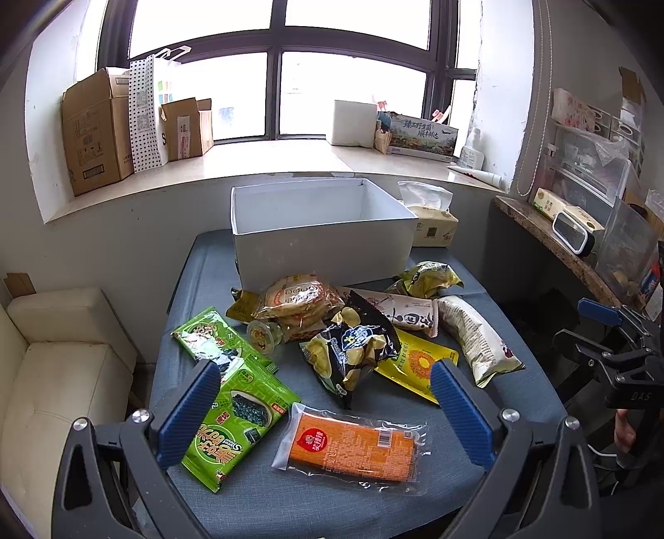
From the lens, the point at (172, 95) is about 0.60 m away.
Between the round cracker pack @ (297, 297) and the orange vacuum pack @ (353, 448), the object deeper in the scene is the round cracker pack.
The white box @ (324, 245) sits 0.36 m from the camera.
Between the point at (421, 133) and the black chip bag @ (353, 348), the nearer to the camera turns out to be the black chip bag @ (353, 348).
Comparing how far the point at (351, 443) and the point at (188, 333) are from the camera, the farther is the point at (188, 333).
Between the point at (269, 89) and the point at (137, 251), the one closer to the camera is the point at (137, 251).
